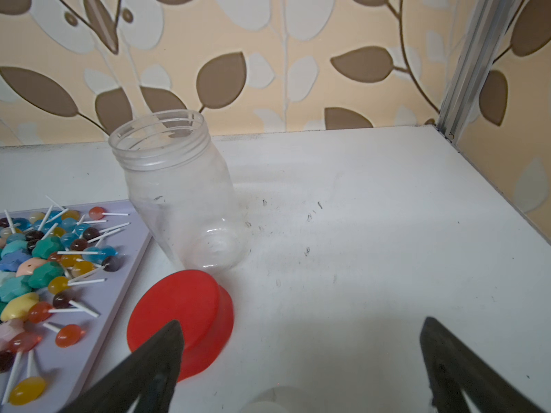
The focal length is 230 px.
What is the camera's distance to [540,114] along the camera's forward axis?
241 mm

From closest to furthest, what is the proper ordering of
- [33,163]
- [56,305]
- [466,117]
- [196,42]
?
[56,305] < [466,117] < [196,42] < [33,163]

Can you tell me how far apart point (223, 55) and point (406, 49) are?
0.331m

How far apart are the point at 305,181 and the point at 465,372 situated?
10.74 inches

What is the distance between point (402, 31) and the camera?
0.380 m

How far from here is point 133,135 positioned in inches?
6.98

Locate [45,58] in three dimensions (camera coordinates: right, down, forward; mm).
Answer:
(-378, -229, 417)

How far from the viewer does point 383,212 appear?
0.267m

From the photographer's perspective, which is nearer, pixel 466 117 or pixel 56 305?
pixel 56 305

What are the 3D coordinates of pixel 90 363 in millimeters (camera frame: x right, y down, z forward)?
(-131, 105, 181)

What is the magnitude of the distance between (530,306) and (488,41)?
0.343 metres

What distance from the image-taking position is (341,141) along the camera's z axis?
1.301 ft

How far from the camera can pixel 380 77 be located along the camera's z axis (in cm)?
43.5

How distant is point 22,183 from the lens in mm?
396

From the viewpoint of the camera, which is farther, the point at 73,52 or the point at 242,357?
the point at 73,52

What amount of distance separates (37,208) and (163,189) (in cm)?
30.0

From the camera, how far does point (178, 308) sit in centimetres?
17.9

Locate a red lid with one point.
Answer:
(182, 314)
